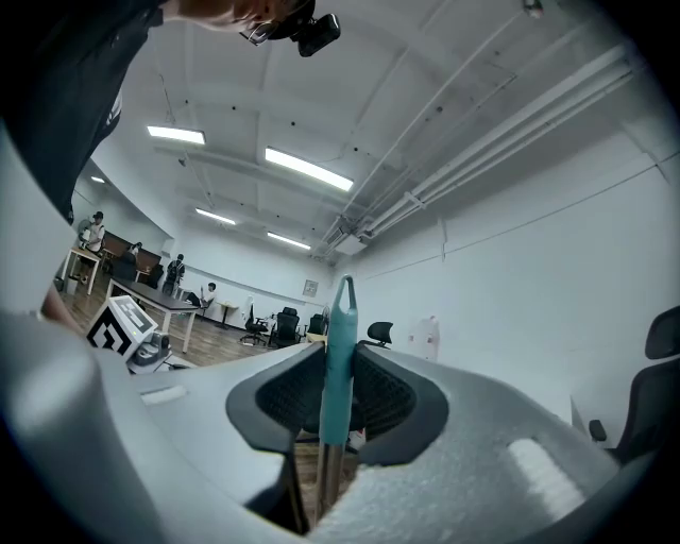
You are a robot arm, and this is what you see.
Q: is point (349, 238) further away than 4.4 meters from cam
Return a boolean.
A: false
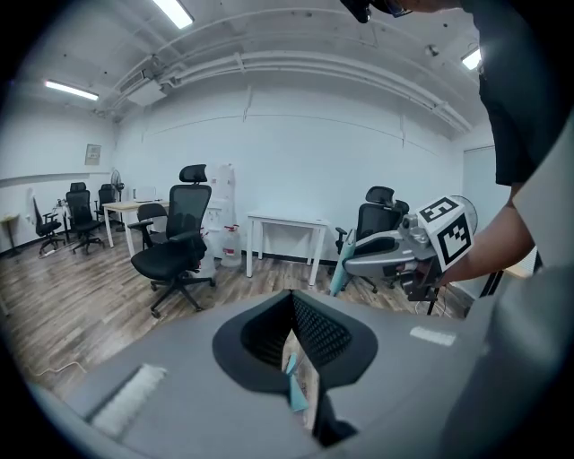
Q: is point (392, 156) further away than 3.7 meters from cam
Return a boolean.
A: false
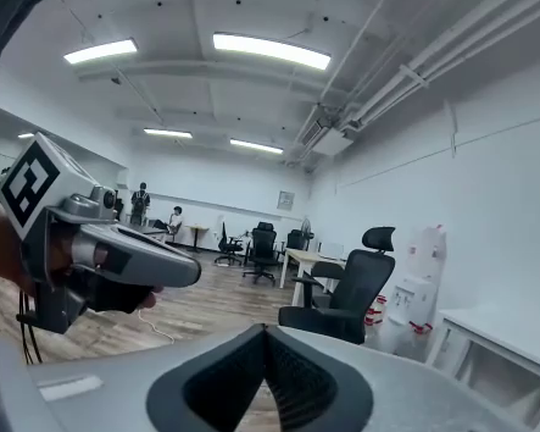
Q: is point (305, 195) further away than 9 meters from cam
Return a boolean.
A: false
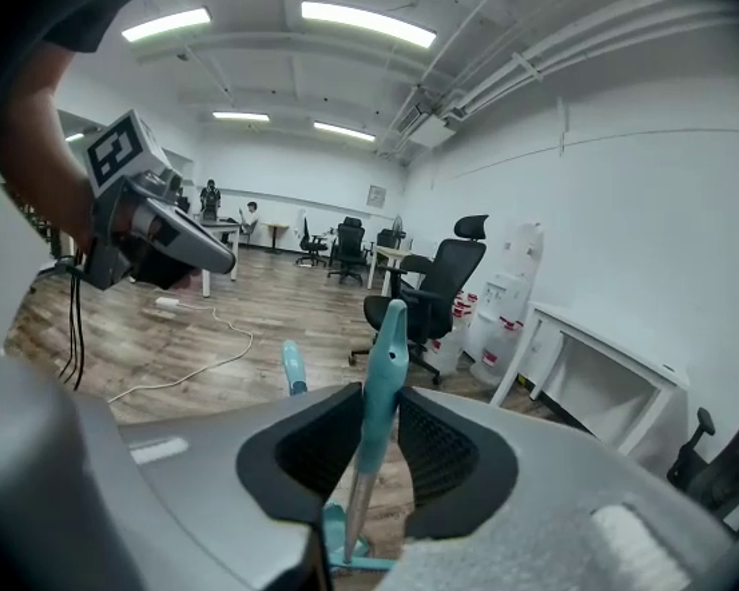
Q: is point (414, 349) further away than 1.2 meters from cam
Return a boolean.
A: true
